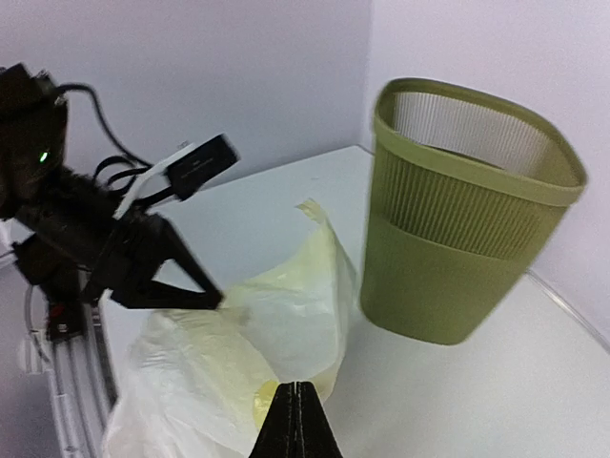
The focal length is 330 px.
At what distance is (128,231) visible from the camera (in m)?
0.19

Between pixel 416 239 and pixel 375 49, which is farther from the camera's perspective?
pixel 375 49

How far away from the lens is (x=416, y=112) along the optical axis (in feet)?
1.44

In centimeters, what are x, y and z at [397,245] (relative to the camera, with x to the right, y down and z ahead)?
(10.9, 1.8, 34.7)

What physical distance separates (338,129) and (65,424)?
0.88 m

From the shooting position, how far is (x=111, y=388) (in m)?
0.37

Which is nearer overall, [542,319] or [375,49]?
[542,319]

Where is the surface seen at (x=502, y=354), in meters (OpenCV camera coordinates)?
(0.315, 0.192, 0.413)

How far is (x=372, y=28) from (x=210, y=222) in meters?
0.60

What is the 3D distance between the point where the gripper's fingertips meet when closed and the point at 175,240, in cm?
17.4

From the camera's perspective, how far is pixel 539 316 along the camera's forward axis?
1.502 feet

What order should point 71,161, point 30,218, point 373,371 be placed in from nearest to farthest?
point 30,218 → point 373,371 → point 71,161

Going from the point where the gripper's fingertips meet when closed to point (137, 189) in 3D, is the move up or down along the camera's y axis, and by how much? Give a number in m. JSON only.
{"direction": "up", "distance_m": 0.082}

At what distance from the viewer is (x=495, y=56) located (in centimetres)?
45.9

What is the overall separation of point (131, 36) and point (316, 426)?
0.63m

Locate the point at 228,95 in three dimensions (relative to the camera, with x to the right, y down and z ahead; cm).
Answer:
(-14.7, -28.1, 64.2)

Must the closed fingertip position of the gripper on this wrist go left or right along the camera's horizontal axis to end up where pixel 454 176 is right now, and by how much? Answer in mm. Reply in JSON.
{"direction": "right", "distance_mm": 132}

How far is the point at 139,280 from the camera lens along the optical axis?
0.712 feet

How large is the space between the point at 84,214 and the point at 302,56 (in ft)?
2.07

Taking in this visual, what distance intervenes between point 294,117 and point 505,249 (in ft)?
1.97

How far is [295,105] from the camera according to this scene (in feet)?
2.44

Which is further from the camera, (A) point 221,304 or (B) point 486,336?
(B) point 486,336

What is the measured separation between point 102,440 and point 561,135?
0.70 m

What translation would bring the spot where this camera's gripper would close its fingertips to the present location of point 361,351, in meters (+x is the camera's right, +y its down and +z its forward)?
(0.090, 0.119, 0.341)

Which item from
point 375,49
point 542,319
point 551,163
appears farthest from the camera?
point 375,49

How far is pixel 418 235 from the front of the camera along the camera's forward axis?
31.9 centimetres

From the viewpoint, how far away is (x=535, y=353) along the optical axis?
406 mm
